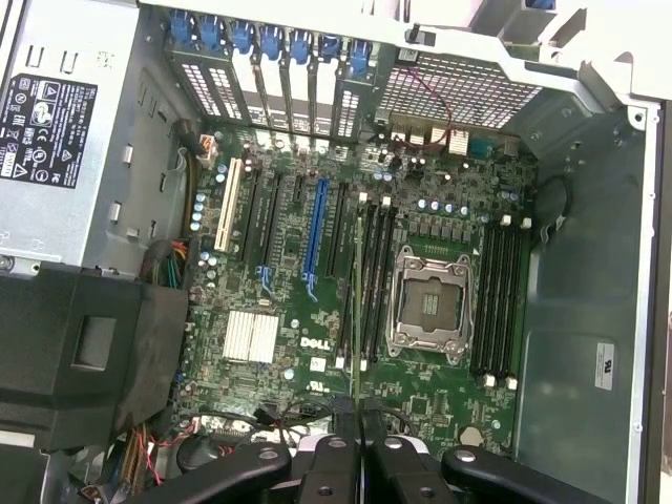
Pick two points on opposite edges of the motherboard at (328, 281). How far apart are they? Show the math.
Physical size ≈ 30.7 cm
Opposite edges: (198, 270), (524, 298)
Size in pixels = √((524 - 198)² + (298 - 270)²) = 327 px
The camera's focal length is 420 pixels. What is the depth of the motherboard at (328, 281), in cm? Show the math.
Distance from the camera = focal length × physical size / size in pixels = 420 × 30.7 / 327 = 39.4 cm
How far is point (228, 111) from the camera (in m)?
0.38
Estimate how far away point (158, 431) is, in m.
0.34
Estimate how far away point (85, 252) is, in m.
0.24
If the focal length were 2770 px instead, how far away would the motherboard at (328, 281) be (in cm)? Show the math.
Distance from the camera = focal length × physical size / size in pixels = 2770 × 30.7 / 327 = 260.1 cm
